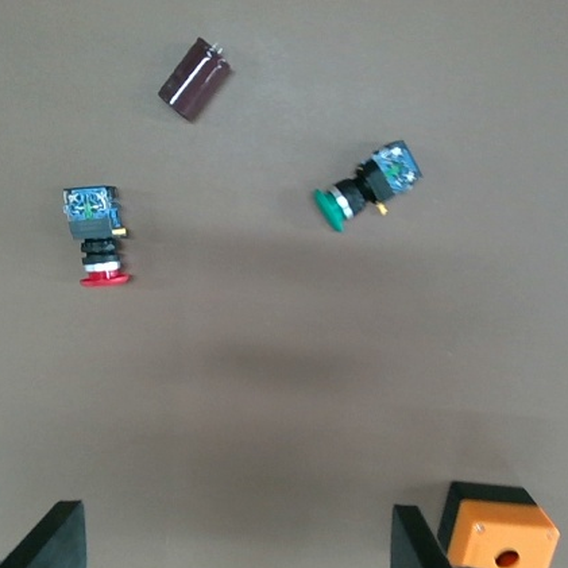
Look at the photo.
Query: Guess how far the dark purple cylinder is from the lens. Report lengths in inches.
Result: 15
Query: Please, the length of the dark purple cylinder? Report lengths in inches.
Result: 2
